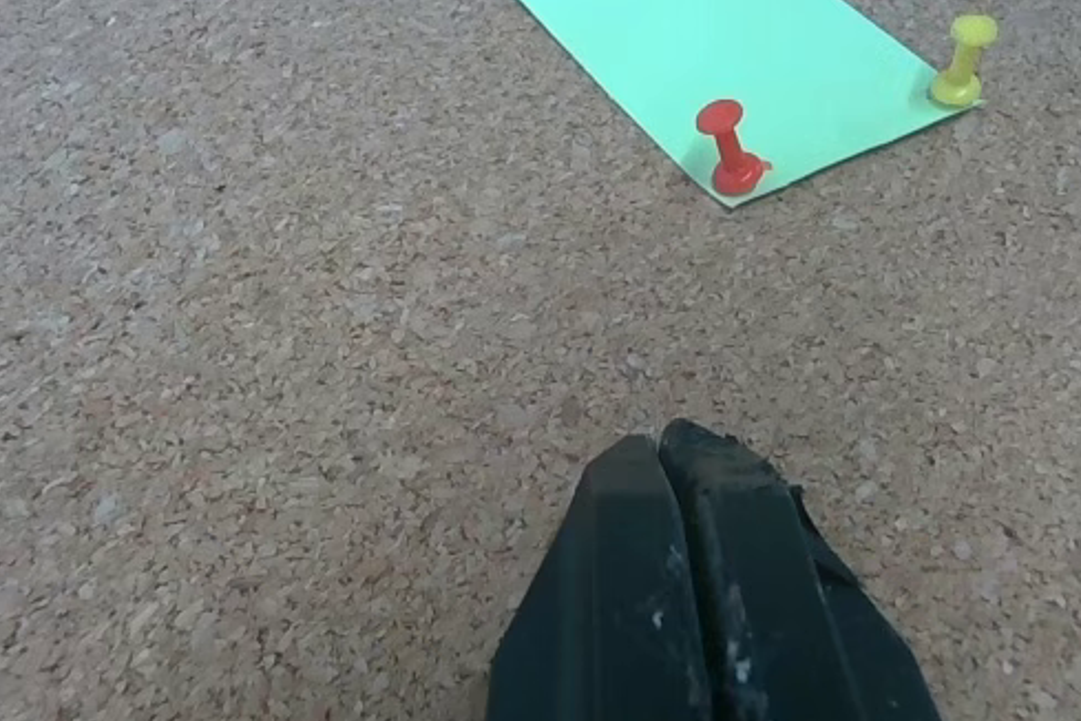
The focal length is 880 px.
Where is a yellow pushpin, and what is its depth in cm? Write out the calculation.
Pixel: (973, 29)
Edges: (951, 104), (981, 13)
Span in pixels = sqrt((981 - 951)^2 + (104 - 13)^2) = 96 px
True span: about 1.5 cm
Distance = focal length * true span / span in pixels = 880 * 1.5 / 96 = 13.8 cm
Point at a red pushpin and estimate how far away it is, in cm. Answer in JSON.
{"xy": [737, 173], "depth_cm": 13.2}
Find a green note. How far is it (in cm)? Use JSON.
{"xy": [688, 18], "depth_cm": 16.0}
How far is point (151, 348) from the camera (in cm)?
11.6
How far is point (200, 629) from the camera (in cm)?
9.5
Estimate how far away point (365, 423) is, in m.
0.110
